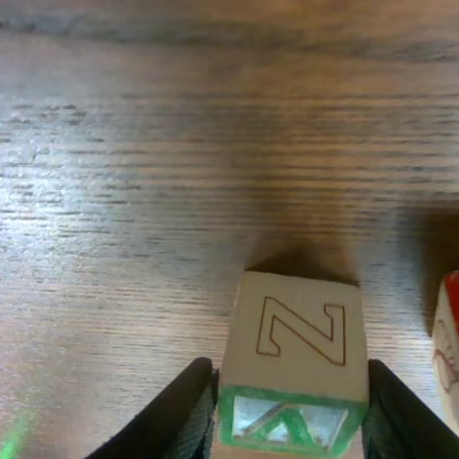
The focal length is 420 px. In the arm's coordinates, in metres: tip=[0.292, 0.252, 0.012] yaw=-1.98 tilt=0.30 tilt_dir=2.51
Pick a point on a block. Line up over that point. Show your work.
Block: at (293, 383)
Spot straight below the gripper: (285, 380)
Offset right in the picture ≈ 0.003 m
Offset up in the picture ≈ 0.014 m
Picture right, in the arm's axes = (cos(yaw), sin(yaw)) = (cos(-1.98), sin(-1.98)) = (-0.398, -0.917)
Picture up, in the arm's axes = (-sin(yaw), cos(yaw)) = (0.917, -0.398)
Move = offset right × picture right + offset up × picture up = 0.003 × (-0.398, -0.917) + 0.014 × (0.917, -0.398) = (0.012, -0.008) m
New position = tip + move = (0.292, 0.252) + (0.012, -0.008) = (0.304, 0.244) m
Length of the move = √(0.012² + (-0.008)²) = 0.014 m
Already lined up (within 0.02 m)? 0.014 < 0.02, so yes
